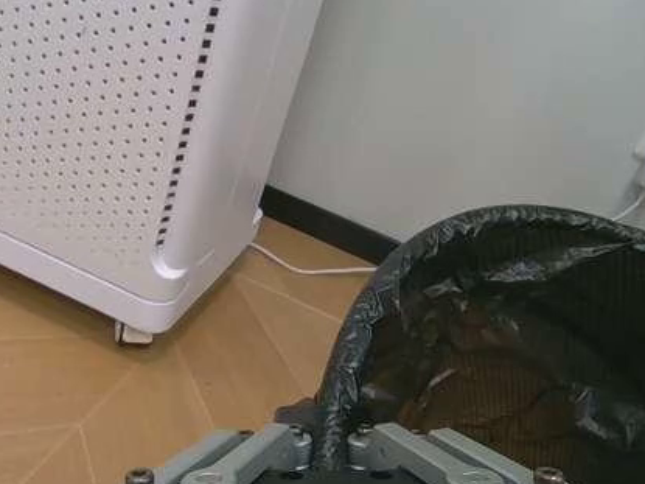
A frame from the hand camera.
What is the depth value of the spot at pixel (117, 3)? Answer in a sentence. The camera is 21.5in from the spot at pixel (117, 3).
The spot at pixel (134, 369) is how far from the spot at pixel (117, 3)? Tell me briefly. Straight line: 15.5in.
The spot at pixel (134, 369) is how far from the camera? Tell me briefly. Estimated at 27.6in.
